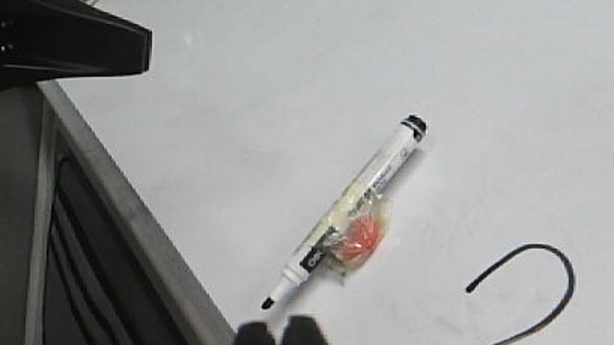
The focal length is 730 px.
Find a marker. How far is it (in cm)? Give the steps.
Pixel: (387, 160)
Edges: (264, 307), (421, 120)
Span in the image = sqrt((421 - 264)^2 + (307 - 120)^2) = 244 px
Physical span: about 13.8 cm
Distance = focal length * physical span / span in the image = 730 * 13.8 / 244 = 41.3 cm
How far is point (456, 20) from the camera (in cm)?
48.1
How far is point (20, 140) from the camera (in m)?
0.987
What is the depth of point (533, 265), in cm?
34.8
